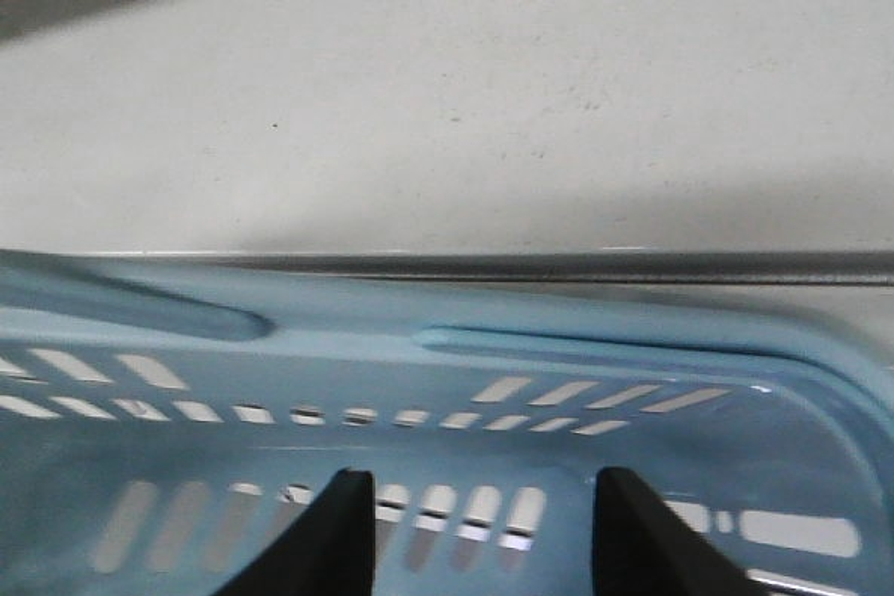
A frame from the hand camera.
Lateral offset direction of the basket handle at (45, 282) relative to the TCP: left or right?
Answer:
The basket handle at (45, 282)? left.
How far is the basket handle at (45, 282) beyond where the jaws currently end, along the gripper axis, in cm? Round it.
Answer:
It's 3 centimeters.
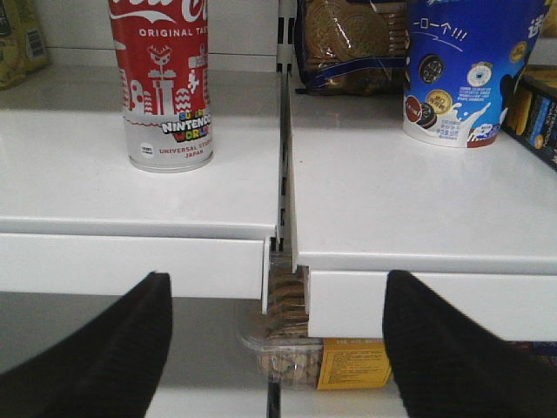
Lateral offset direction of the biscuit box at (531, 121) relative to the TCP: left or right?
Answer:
The biscuit box at (531, 121)? right.
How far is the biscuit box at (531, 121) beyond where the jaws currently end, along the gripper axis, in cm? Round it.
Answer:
It's 19 centimeters.
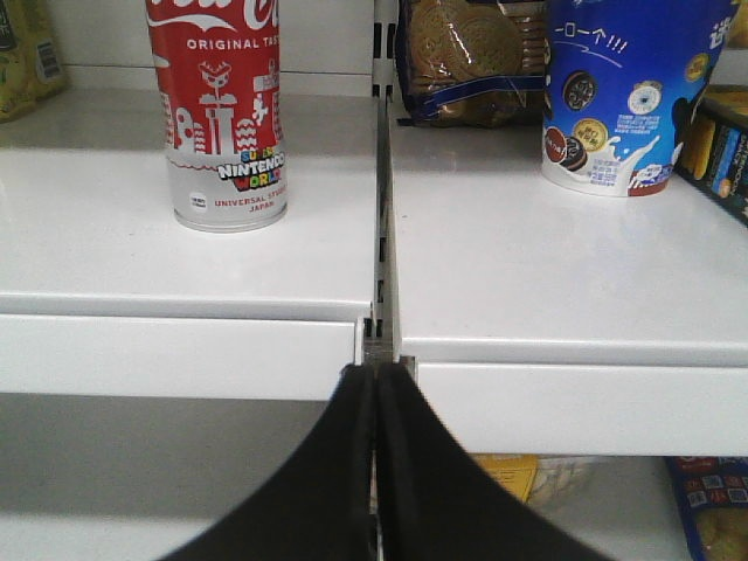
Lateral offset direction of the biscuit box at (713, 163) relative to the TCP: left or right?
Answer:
The biscuit box at (713, 163)? right.
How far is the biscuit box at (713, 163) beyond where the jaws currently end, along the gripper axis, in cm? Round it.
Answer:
It's 19 centimeters.
